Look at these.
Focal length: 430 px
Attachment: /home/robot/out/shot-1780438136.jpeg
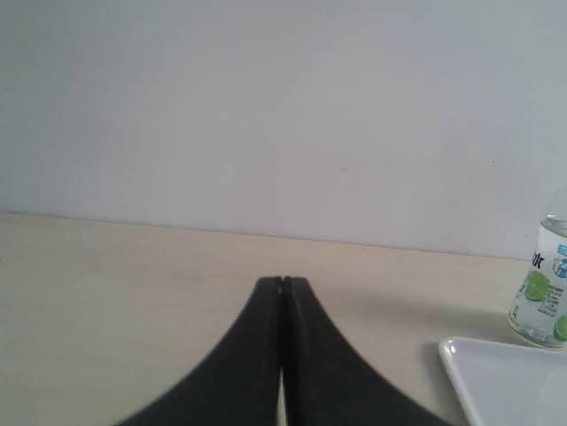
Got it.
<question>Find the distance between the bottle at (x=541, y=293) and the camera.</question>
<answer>51.2 centimetres</answer>
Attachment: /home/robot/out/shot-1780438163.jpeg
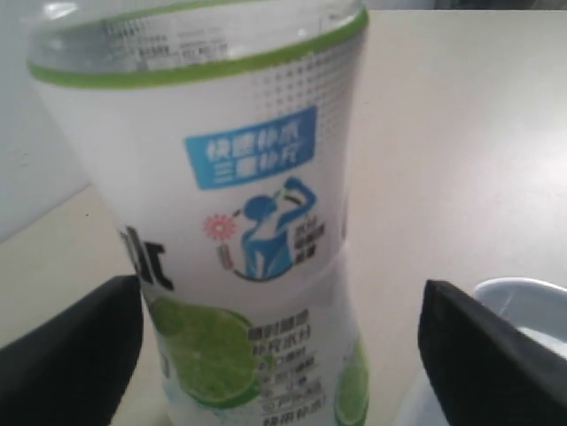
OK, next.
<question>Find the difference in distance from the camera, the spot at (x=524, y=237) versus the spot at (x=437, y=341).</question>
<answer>12.2 centimetres</answer>
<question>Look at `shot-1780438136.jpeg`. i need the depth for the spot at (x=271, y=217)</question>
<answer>70.5 centimetres</answer>
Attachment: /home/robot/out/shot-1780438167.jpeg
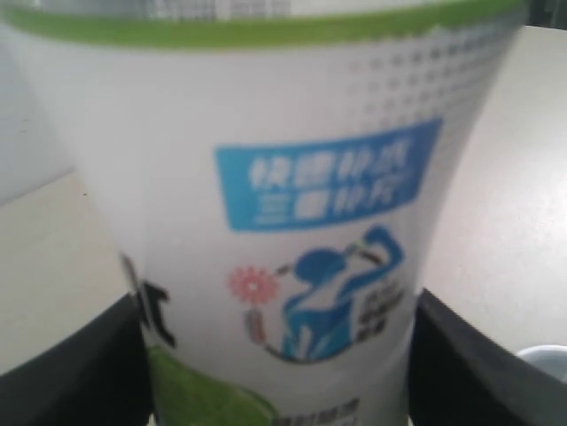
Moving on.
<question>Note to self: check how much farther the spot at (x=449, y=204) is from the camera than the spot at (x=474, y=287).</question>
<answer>5.4 centimetres</answer>
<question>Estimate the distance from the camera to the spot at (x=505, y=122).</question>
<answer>34.4 centimetres</answer>
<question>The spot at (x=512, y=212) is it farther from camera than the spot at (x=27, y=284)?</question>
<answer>yes</answer>
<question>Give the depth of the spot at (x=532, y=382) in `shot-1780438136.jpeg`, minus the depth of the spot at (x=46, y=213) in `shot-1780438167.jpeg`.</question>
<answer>20.7 centimetres</answer>
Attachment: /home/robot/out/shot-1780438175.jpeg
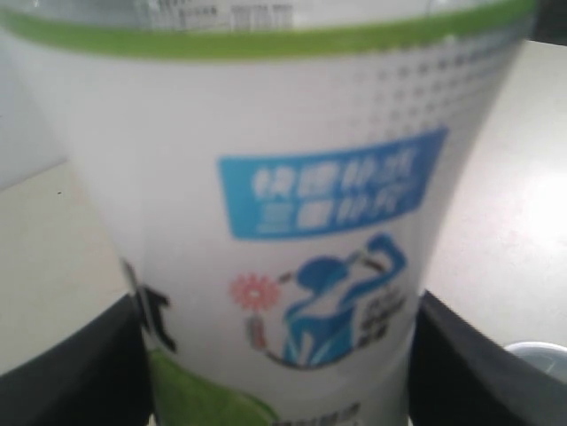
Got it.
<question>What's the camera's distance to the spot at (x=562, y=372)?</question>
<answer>16.3 centimetres</answer>
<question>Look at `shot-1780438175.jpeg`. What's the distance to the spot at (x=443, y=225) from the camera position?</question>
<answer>24.9 centimetres</answer>
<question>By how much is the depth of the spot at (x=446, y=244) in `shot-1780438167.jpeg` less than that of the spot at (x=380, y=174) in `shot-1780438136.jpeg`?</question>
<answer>46.3 centimetres</answer>
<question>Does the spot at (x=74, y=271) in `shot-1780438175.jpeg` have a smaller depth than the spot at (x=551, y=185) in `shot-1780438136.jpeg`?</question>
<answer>yes</answer>
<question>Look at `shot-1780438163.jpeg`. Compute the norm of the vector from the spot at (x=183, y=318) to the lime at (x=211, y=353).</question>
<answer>1.2 centimetres</answer>
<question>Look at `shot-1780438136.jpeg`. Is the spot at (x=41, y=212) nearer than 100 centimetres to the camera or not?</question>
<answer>yes</answer>
